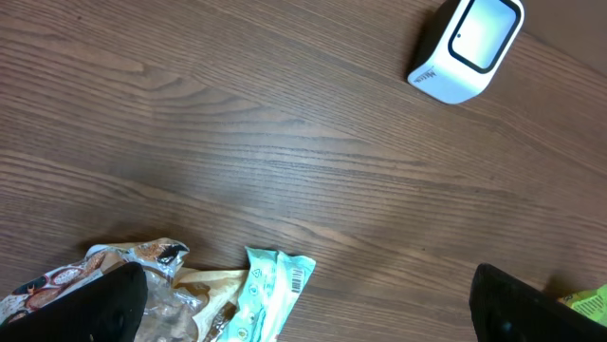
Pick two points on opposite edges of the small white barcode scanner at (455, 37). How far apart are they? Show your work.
Actual size ≈ 10.5 cm
Edge pixels: (429, 22), (500, 62)
Size in pixels = √((500 - 429)² + (62 - 22)²) = 81 px
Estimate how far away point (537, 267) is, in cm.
49.2
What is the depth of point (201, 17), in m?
0.347
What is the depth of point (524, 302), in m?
0.069
